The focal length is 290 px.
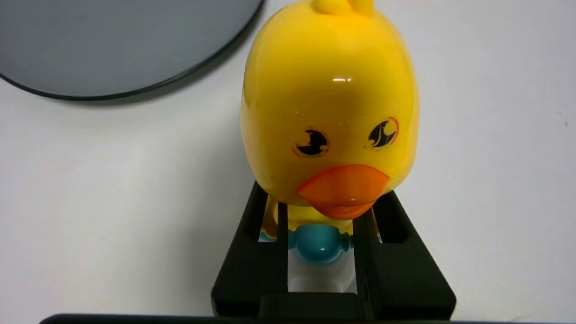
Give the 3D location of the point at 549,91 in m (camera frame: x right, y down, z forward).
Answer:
(0.190, -0.054, 0.213)

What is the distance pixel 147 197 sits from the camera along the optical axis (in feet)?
0.59

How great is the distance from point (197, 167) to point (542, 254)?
0.689 ft

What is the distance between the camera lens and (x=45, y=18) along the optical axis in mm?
234

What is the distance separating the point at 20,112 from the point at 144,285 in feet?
0.53

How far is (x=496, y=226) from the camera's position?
0.17 m

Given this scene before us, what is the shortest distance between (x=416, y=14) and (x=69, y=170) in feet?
0.95

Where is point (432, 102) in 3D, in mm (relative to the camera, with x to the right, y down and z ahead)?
(102, -45, 210)

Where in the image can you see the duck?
(331, 103)

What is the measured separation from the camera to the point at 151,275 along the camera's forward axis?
0.523ft

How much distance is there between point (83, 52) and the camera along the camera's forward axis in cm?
22.0

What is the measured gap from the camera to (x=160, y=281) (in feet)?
0.52

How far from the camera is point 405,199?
0.18 metres

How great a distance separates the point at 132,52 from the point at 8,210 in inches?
5.18

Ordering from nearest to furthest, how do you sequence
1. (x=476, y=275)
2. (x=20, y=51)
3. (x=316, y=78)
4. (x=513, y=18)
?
(x=316, y=78) < (x=476, y=275) < (x=20, y=51) < (x=513, y=18)

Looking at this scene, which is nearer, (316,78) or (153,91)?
(316,78)

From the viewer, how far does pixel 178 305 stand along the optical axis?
0.15m

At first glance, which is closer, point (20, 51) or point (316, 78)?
point (316, 78)
